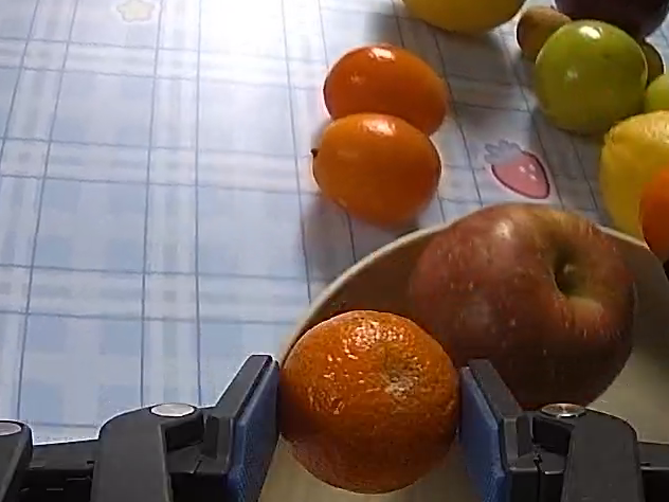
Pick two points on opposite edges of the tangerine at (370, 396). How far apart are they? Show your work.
Actual span ≈ 3.5 cm
Edges: (370, 310), (370, 495)
Apparent span = 495 - 310 = 185 px
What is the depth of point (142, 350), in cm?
21.6
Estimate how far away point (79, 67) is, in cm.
27.5
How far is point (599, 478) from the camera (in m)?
0.084
